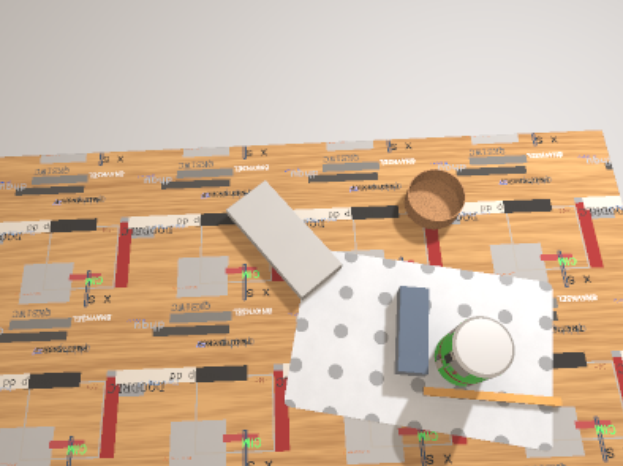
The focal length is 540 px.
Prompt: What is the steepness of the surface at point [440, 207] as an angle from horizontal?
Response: Around 0 deg.

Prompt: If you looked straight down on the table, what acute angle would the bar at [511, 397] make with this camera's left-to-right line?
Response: Around 4 deg.

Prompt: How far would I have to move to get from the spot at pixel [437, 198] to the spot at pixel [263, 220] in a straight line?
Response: Around 270 mm.

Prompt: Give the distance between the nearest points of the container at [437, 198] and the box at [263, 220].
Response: Around 133 mm.

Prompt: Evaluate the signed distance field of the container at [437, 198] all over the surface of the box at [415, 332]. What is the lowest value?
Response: Around 102 mm.

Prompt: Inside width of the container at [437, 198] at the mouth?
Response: Around 82 mm.

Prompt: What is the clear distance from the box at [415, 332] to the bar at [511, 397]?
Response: Around 13 mm.

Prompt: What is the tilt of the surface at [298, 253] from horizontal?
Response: Around 0 deg.

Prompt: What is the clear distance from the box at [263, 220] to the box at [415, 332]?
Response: Around 87 mm.

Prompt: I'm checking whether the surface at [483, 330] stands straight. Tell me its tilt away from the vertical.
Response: Around 90 deg.

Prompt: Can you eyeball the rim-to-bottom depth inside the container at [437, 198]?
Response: Around 31 mm.

